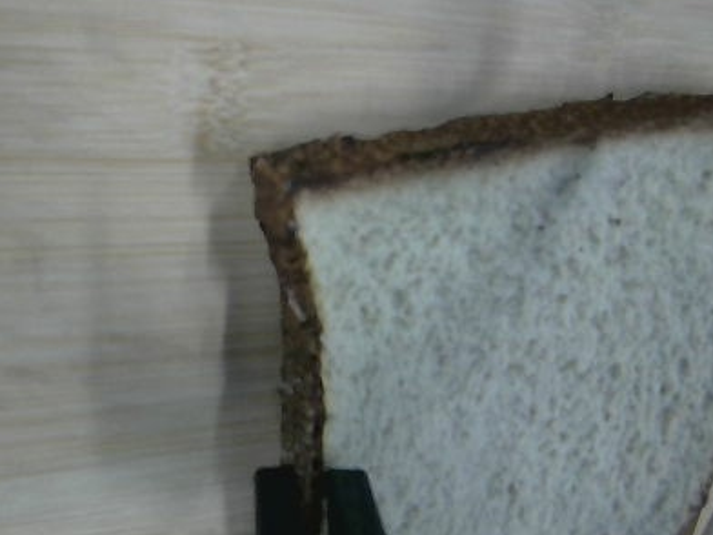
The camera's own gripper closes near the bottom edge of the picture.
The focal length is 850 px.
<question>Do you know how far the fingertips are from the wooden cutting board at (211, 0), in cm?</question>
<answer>Around 9.7 centimeters.</answer>
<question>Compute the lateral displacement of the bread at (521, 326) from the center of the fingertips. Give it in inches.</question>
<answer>Right: 1.5 inches.</answer>
